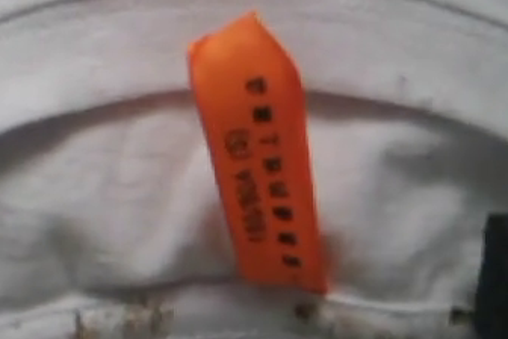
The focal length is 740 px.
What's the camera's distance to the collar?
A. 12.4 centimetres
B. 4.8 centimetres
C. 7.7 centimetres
A

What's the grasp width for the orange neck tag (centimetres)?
1.4 centimetres.

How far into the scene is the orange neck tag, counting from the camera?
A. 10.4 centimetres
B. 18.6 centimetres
A

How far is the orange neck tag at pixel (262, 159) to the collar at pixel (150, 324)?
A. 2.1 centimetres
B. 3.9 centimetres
B

